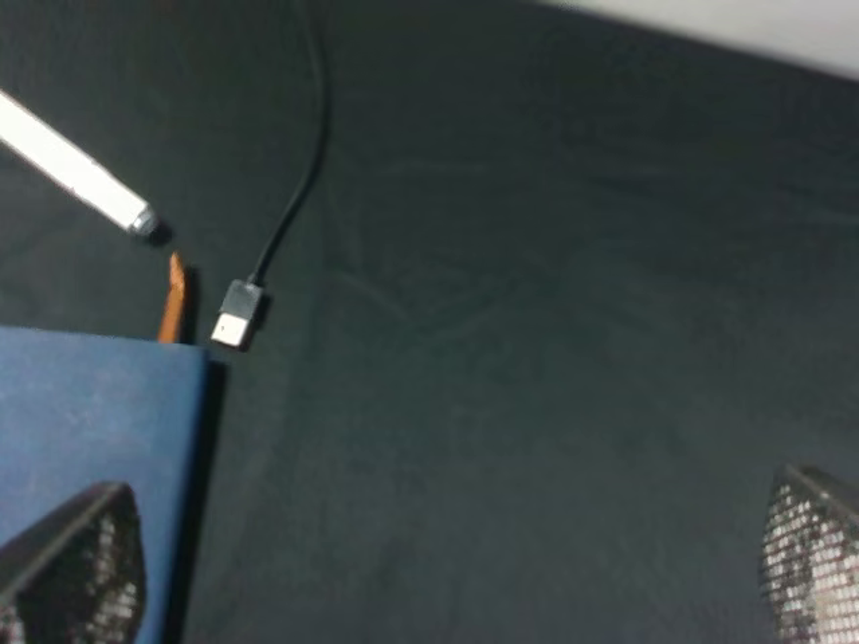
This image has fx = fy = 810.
### Which of the blue hardcover notebook at (94, 417) or the slim white pen at (67, 167) leaves more empty space between itself and the bottom of the image?
the slim white pen

### Turn the image upside down: which of the blue hardcover notebook at (94, 417) or the slim white pen at (67, 167) would now appear lower?
the slim white pen

### If I poke the orange ribbon bookmark at (172, 299) on its right side, will it slide toward the centre of the photo?
no

### Which half of a non-mirrored copy of this photo contains the blue hardcover notebook at (94, 417), left or right?
left

